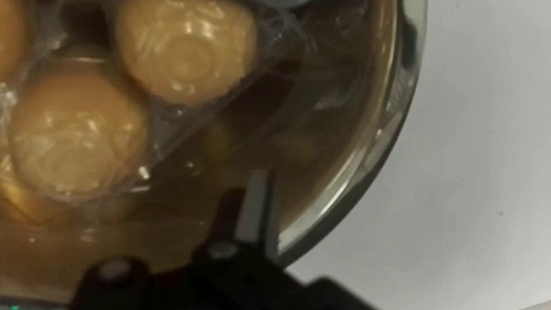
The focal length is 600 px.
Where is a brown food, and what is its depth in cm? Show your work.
Pixel: (187, 28)
Edge pixels: (118, 10), (248, 72)
Apparent span = √((248 − 118)² + (72 − 10)²) = 144 px
Actual span ≈ 3.7 cm
Depth = focal length × actual span / apparent span = 600 × 3.7 / 144 = 15.4 cm
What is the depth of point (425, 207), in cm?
28.7
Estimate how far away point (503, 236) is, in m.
0.30
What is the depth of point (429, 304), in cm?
31.7
